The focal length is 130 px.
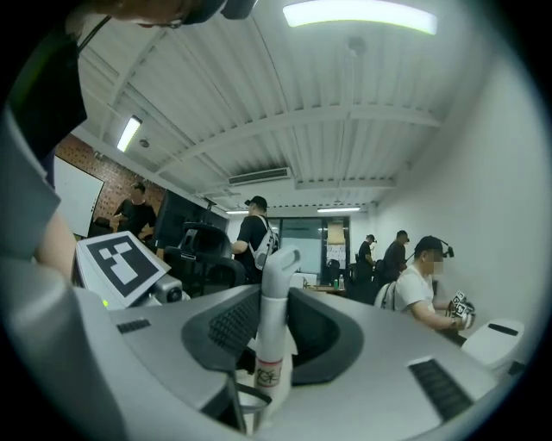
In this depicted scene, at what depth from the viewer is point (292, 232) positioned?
4674 millimetres

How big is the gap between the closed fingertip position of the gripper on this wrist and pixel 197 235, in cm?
59.0

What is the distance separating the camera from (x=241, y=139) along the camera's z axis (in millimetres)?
2057

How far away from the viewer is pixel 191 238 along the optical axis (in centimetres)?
55.4

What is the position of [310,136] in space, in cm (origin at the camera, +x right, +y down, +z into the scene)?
(58.6, -133.8, 187.1)

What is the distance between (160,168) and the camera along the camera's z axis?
2.563m

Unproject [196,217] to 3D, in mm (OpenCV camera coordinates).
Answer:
(-1134, -18, 1718)

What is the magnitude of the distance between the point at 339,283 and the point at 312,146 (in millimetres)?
2296

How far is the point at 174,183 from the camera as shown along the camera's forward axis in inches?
126.55

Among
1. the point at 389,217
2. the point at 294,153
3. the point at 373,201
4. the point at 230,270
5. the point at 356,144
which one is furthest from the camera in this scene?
the point at 373,201

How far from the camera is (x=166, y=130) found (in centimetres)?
169.2

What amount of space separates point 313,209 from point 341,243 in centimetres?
153.1

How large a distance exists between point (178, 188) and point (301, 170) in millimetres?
3604

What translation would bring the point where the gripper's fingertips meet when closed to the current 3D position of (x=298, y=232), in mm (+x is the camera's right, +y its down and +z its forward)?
(871, 430, 4509)

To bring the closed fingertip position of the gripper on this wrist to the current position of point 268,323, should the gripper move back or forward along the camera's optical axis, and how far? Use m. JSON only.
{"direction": "back", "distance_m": 0.019}

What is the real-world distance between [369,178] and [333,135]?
161.5 cm

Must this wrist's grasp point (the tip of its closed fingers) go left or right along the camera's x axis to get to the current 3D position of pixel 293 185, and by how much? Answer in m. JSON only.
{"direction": "right", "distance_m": 0.419}

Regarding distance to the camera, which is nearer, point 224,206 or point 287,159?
point 287,159

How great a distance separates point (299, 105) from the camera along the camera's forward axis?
138.2 cm

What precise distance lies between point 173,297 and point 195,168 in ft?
11.724

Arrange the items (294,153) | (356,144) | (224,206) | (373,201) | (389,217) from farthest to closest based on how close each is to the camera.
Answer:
(224,206) > (373,201) > (389,217) > (294,153) > (356,144)

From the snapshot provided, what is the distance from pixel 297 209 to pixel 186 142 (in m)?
3.870

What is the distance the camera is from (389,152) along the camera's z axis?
5.790 feet

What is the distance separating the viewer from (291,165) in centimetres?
262.7

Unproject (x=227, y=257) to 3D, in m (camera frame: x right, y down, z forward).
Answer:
(-0.233, 0.188, 0.604)

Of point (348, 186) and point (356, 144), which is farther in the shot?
point (348, 186)

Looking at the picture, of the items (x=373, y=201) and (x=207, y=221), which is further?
(x=373, y=201)
